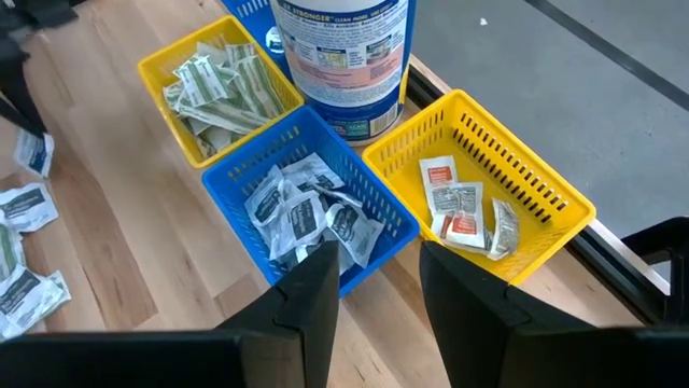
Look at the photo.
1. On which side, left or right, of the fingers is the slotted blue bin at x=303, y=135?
left
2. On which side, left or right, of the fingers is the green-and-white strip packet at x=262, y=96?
left
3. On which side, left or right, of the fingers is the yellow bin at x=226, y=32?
left
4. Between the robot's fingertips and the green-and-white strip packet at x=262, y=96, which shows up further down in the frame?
the robot's fingertips
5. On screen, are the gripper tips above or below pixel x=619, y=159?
below
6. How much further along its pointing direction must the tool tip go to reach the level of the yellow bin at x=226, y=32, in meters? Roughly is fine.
around 0.31 m
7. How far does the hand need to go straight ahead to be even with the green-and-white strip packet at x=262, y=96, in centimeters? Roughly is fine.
around 27 cm
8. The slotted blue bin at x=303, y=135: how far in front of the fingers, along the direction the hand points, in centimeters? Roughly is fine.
around 23 cm
